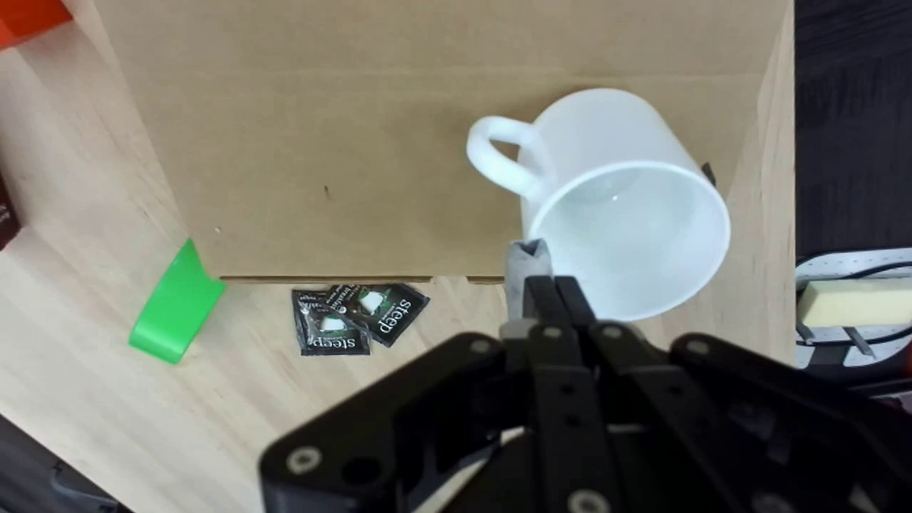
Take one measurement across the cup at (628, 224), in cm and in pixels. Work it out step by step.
Physical size: about 10.7 cm
Edges: (543, 112), (686, 299)
Size in the image = sqrt((686 - 543)^2 + (299 - 112)^2) = 235 px
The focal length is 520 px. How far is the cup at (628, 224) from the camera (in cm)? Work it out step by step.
Distance = focal length * physical size / size in the image = 520 * 10.7 / 235 = 23.7 cm
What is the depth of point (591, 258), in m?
0.25
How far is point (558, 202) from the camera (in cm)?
25.9
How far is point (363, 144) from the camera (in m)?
0.28
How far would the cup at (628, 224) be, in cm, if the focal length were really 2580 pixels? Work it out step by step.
Distance = focal length * physical size / size in the image = 2580 * 10.7 / 235 = 117.5 cm
